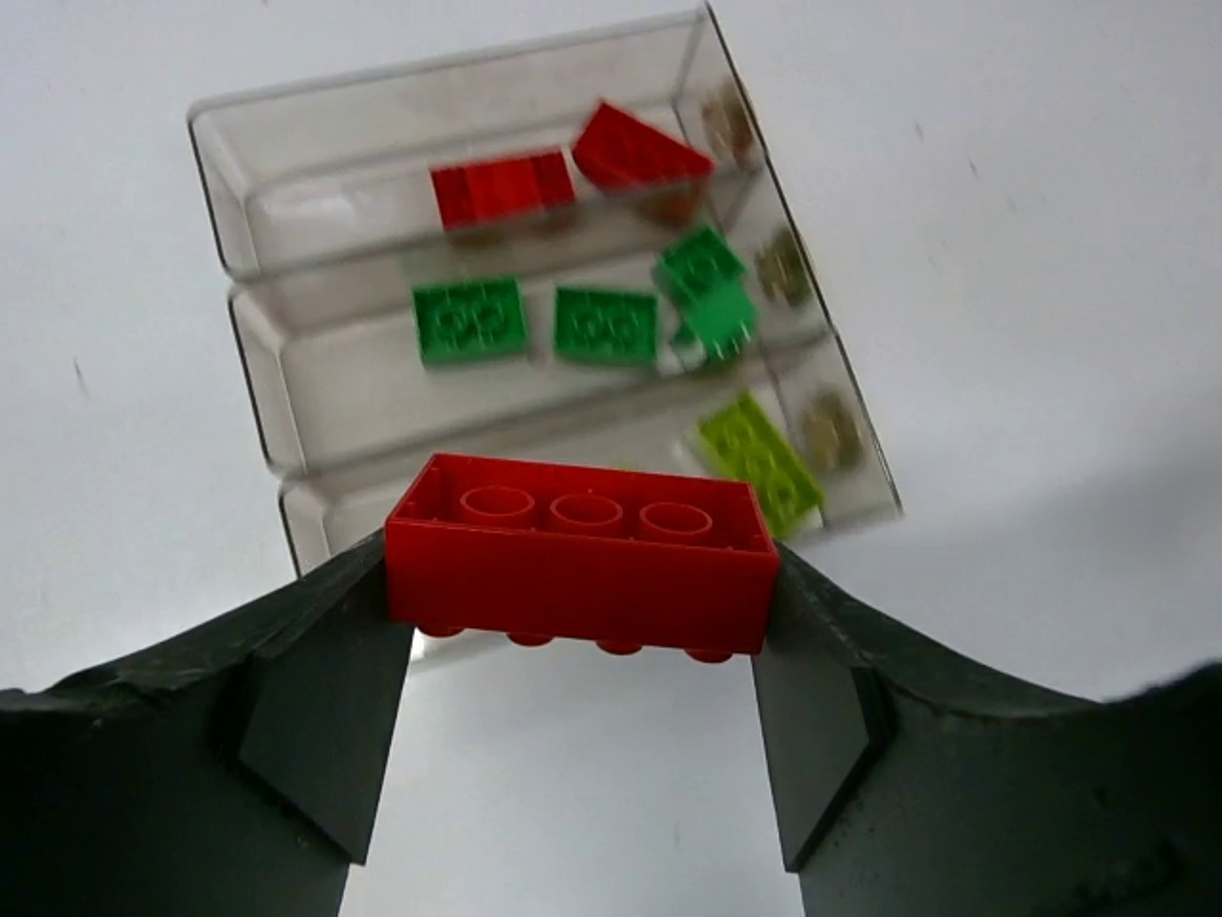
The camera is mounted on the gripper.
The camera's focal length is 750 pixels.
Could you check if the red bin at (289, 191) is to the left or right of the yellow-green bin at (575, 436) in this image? left
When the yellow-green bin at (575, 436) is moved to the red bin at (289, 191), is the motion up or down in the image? up
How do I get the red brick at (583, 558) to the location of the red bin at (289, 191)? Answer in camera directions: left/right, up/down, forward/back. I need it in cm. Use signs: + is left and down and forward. +14.8, -14.4, +23.5
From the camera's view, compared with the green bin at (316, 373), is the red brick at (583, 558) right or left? right
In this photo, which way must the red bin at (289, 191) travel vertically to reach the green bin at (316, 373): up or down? down
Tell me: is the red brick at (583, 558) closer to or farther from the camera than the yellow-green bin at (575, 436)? closer
